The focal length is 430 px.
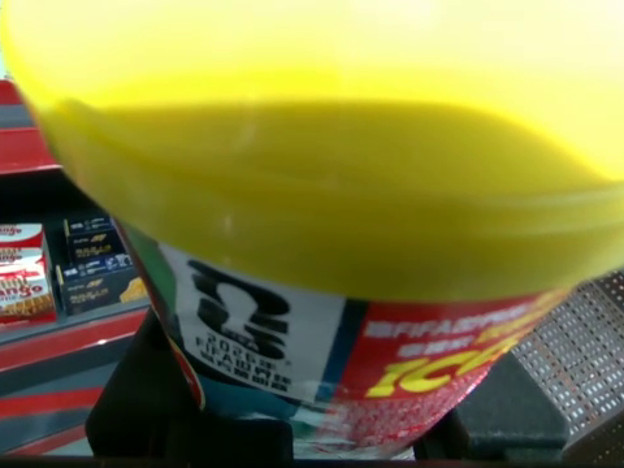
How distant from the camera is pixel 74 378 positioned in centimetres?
96.1

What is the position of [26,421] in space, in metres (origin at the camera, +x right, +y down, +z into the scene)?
(-0.626, 0.413, 0.880)

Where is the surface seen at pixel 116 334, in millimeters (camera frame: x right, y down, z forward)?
(-332, 170, 694)

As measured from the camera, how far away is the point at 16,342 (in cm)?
61.9

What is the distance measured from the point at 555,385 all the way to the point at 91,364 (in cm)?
93.8

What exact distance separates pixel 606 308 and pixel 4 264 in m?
0.871

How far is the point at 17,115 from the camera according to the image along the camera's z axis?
36.7cm

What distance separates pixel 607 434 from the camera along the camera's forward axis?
0.519 metres

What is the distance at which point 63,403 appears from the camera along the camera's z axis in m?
0.927

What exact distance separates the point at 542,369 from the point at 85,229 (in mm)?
695

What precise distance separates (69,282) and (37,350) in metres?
0.140

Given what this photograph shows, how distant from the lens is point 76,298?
0.638m

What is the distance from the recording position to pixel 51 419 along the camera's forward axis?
90.2 cm

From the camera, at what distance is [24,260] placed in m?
0.565

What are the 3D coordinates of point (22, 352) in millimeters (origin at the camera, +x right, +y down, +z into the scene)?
(-455, 187, 631)

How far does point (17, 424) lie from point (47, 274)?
1.735 ft

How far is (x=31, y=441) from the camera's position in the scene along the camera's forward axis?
0.865 m
